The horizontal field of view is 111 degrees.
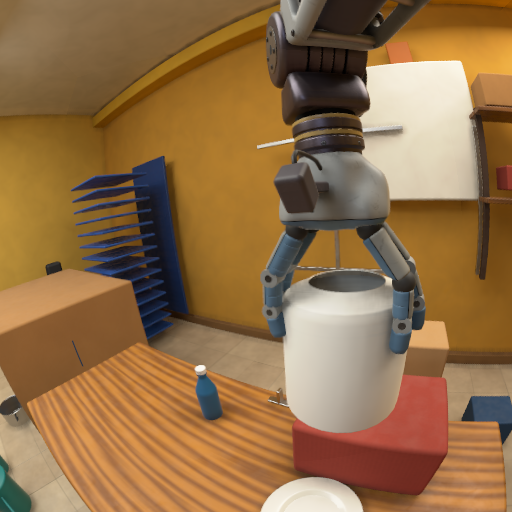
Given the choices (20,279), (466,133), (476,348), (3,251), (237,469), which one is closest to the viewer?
(237,469)

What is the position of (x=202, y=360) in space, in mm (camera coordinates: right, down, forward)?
(-516, 1009, 2378)

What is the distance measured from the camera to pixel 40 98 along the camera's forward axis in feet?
6.973

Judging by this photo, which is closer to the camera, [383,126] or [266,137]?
[383,126]

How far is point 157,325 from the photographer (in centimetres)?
281.9

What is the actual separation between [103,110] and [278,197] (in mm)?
3095

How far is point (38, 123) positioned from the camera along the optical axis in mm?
2528

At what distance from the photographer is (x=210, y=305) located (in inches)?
119.57

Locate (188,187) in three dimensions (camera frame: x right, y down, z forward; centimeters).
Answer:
(-74.1, -75.2, 277.0)

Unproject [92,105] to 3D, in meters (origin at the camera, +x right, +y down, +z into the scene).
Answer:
(-2.413, -2.221, 2.928)

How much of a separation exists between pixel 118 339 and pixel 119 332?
0.147 feet

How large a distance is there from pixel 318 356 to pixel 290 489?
1.739ft

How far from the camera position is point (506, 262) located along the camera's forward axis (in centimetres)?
135.4

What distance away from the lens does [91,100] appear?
108.79 inches

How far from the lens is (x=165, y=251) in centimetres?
297.6

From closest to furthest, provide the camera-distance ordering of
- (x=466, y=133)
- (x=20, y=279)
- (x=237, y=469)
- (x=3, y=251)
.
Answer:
1. (x=237, y=469)
2. (x=466, y=133)
3. (x=3, y=251)
4. (x=20, y=279)

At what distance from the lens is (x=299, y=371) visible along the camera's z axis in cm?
22.9

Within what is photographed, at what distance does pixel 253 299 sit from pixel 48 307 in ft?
6.310

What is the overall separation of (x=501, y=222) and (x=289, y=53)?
6.967 feet

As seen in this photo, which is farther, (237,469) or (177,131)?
(177,131)

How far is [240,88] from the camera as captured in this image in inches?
84.58

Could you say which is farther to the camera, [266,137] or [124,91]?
[124,91]

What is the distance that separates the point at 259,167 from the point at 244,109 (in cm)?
58.9
